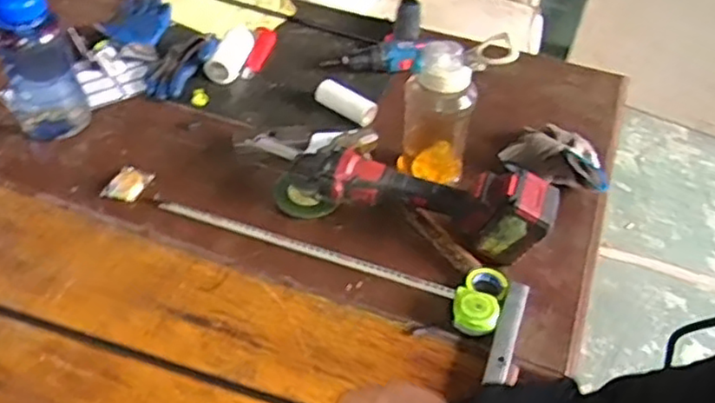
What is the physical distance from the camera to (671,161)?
2194 mm

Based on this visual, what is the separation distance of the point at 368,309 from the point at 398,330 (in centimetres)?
4.8

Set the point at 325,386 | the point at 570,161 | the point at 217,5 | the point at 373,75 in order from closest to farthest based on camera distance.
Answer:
the point at 325,386 → the point at 570,161 → the point at 373,75 → the point at 217,5

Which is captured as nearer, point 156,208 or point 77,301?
point 77,301

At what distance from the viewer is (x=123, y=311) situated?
0.88m

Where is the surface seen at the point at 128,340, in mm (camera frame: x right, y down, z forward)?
(-289, 176, 858)

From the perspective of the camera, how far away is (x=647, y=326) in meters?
1.78

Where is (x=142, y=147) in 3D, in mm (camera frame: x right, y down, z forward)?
(-345, -87, 1091)

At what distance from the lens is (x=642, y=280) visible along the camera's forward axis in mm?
1895

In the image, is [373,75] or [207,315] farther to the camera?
[373,75]

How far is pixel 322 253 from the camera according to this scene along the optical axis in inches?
37.09

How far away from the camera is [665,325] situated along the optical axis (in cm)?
177.6

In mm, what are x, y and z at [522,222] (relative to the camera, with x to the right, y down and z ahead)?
(212, 27, 872)

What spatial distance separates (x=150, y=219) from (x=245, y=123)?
26.2 cm

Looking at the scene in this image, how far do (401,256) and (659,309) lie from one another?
115.8 centimetres

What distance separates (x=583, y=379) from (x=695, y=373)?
127.9cm

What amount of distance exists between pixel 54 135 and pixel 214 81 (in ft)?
0.93

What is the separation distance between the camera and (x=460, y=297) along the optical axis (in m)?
0.88

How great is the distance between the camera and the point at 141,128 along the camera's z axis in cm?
111.7

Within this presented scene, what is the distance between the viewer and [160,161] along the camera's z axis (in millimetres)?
1068

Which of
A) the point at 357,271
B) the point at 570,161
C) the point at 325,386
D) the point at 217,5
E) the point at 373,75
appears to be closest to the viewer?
the point at 325,386

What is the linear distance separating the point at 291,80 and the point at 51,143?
1.386 ft

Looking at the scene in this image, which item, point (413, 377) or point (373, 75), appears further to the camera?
point (373, 75)
